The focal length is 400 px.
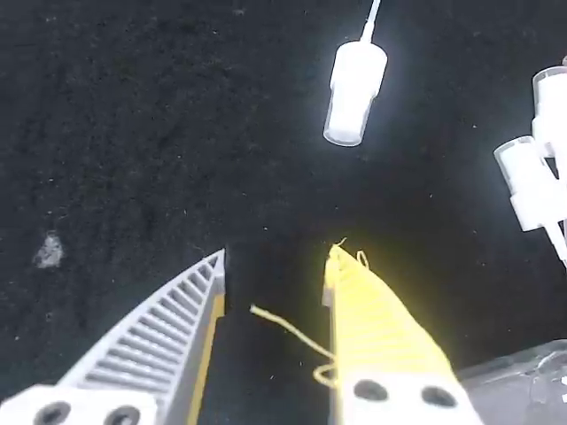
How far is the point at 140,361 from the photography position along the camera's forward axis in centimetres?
9.0

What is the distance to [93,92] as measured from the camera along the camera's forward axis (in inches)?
6.97

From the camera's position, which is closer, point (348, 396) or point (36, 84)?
point (348, 396)

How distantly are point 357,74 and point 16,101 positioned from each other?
149 millimetres

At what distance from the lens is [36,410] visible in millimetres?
71

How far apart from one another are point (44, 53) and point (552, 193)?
0.230 m

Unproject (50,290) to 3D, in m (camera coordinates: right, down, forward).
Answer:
(-0.085, 0.032, 0.155)

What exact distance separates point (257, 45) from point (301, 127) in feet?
0.153

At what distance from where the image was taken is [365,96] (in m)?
0.186

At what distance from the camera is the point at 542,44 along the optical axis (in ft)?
0.732

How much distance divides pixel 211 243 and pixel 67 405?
9.9 centimetres

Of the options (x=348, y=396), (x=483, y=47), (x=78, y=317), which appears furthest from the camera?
(x=483, y=47)

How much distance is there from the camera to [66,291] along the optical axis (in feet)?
0.512

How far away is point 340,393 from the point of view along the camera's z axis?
3.08 inches

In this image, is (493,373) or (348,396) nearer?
(348,396)

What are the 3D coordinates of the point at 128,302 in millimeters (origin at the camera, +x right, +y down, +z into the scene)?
(-57, 38, 159)

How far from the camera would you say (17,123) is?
168mm

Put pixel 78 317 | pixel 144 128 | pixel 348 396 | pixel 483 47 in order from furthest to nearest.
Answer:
pixel 483 47 > pixel 144 128 > pixel 78 317 > pixel 348 396

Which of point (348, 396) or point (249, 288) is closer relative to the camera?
point (348, 396)

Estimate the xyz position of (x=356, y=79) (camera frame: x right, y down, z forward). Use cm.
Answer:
(3.8, -5.9, 18.5)

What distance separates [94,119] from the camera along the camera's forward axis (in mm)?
174

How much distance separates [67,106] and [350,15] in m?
0.144

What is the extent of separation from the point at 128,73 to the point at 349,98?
0.331 ft
